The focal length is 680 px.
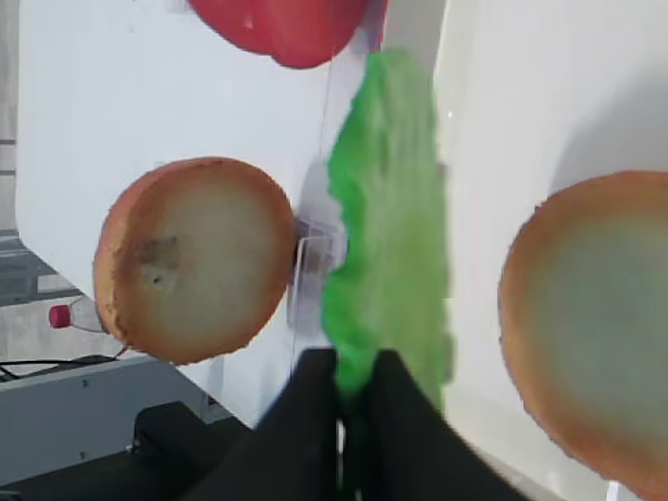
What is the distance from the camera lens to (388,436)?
8.7 centimetres

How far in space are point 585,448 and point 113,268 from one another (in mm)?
185

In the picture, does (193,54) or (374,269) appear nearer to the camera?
(374,269)

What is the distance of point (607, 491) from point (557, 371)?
0.05m

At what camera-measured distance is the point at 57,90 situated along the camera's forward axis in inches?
21.61

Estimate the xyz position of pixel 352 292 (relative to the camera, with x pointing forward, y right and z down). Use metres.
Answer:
(0.109, 0.003, 0.007)

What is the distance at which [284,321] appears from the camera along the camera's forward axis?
0.35 m

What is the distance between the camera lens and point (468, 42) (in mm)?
259

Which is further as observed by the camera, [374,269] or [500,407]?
[500,407]

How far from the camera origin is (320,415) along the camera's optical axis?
9.3cm

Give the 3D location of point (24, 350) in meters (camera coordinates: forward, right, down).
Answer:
(2.614, -1.171, 0.379)

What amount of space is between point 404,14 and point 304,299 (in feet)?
0.47

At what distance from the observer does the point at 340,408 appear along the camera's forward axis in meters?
0.10

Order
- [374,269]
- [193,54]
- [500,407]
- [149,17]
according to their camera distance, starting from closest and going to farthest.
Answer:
[374,269]
[500,407]
[193,54]
[149,17]

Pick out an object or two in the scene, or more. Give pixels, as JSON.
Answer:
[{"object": "lettuce", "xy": [389, 221]}]

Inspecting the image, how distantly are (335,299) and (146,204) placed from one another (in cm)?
18.5

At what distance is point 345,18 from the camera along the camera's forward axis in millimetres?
270

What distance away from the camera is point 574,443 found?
0.21m
